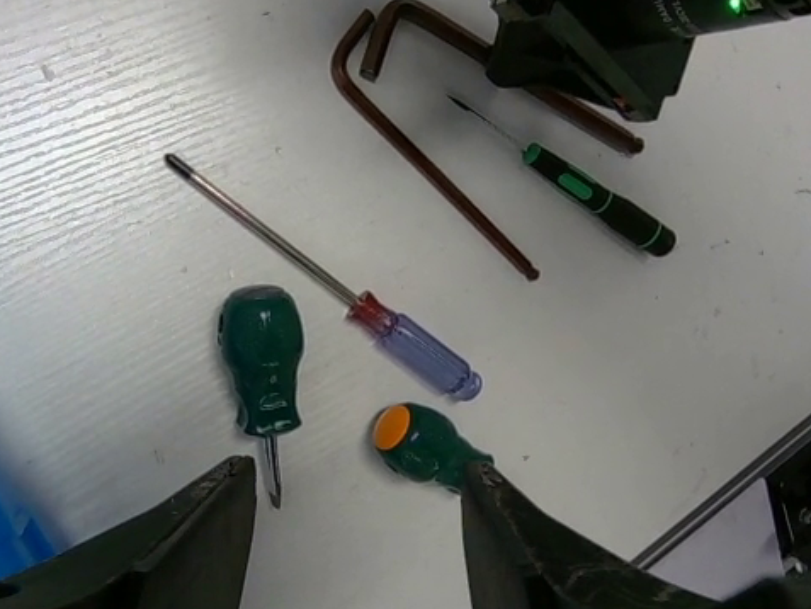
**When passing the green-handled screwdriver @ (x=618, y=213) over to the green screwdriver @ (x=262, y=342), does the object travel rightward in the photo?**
No.

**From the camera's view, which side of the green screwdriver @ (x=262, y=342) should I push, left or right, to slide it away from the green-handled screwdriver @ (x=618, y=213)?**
Right.

